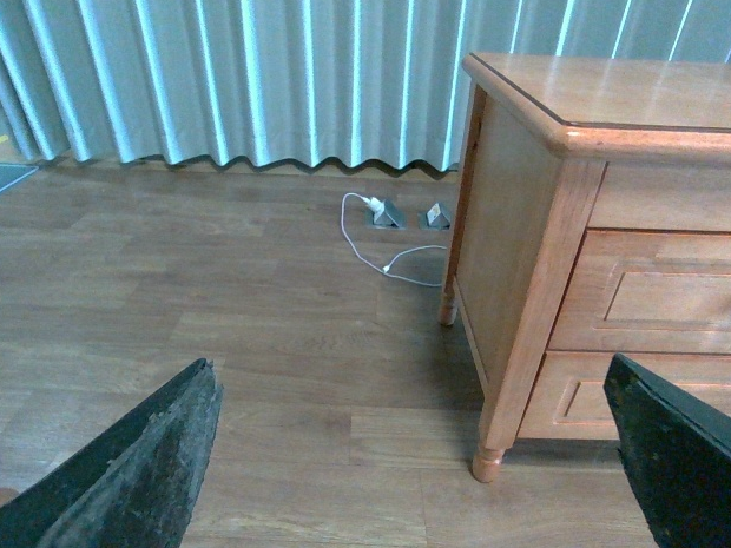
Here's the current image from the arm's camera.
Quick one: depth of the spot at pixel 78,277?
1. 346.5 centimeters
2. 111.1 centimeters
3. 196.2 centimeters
2
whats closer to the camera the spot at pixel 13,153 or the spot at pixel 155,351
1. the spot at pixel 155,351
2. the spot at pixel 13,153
1
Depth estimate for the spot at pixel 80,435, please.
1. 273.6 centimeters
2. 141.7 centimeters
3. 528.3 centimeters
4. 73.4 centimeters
4
